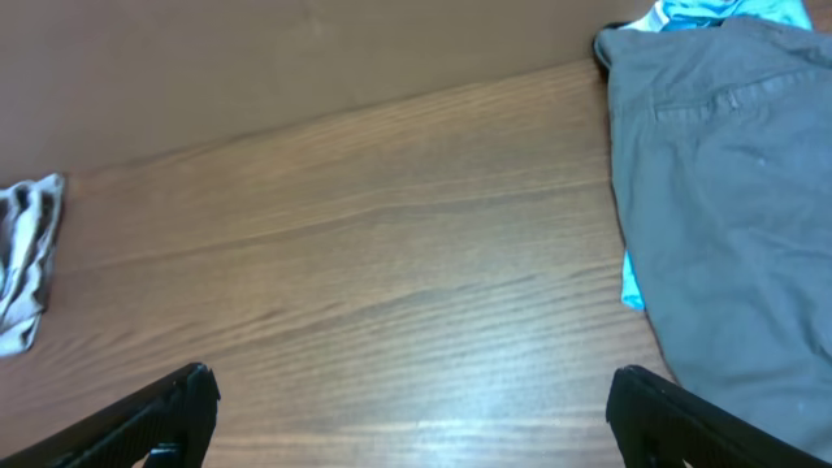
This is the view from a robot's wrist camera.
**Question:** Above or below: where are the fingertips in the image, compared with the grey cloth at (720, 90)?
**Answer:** Below

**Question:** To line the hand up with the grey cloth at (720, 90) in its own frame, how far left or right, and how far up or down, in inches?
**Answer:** right 10.9, then up 1.2

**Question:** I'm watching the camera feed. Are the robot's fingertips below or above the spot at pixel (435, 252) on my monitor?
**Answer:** Below

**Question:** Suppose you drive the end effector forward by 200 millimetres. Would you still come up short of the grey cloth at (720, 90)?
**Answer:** Yes

